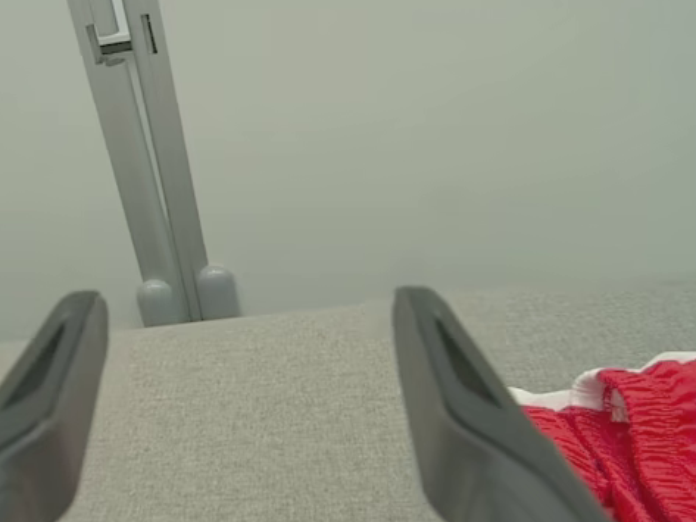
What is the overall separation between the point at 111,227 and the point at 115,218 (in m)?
0.010

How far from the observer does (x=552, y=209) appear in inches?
28.08

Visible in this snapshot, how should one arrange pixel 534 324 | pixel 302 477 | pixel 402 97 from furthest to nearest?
pixel 402 97 → pixel 534 324 → pixel 302 477

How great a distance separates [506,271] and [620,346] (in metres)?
0.363

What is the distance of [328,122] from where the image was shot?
63.9 centimetres

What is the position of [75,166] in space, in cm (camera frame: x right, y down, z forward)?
(-24.0, -8.4, 61.4)

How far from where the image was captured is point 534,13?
0.612 metres

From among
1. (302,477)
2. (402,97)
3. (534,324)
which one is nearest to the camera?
(302,477)

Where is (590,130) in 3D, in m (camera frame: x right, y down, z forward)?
(0.209, -0.115, 0.675)

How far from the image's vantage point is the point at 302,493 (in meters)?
0.296

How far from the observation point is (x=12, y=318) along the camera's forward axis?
68.0cm

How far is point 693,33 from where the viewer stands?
64.0cm

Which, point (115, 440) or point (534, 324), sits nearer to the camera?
point (115, 440)

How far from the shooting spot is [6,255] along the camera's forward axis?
0.643 metres

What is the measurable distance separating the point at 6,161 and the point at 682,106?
590 mm

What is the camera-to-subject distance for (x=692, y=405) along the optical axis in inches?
11.31

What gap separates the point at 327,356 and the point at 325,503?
0.101 meters

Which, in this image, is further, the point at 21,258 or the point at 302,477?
the point at 21,258

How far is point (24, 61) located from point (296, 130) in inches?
9.39

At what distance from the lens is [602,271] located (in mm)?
755

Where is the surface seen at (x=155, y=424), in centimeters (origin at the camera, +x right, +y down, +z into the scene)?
(-9.1, 7.8, 33.6)

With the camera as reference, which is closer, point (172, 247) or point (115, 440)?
point (115, 440)

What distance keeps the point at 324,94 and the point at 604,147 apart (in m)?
0.255
